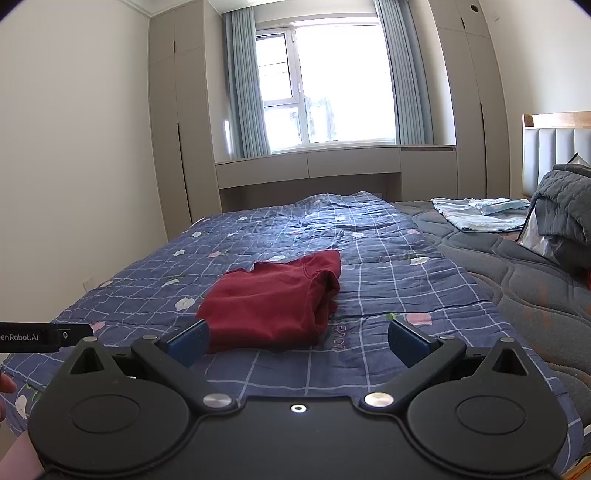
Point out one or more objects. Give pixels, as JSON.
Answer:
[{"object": "window", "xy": [332, 85]}]

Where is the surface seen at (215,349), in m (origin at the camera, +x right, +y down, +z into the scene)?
(-0.120, 0.137, 0.363)

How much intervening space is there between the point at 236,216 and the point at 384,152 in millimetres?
1166

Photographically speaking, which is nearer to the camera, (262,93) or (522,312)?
(522,312)

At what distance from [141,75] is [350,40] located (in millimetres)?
1927

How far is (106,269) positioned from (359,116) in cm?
237.5

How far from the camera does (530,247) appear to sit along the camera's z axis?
0.613 meters

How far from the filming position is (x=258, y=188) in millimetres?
2225

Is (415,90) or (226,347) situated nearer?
(226,347)

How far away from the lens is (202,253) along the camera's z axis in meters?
0.856

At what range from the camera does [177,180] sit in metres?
2.020

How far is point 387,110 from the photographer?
7.235 feet

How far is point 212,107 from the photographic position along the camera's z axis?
1.896m

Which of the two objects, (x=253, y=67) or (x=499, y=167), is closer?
(x=499, y=167)

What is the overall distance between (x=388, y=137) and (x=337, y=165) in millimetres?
789

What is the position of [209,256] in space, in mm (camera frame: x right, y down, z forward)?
(-280, 10, 824)

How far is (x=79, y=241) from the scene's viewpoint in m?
1.208

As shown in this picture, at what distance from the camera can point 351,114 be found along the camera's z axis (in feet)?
7.432
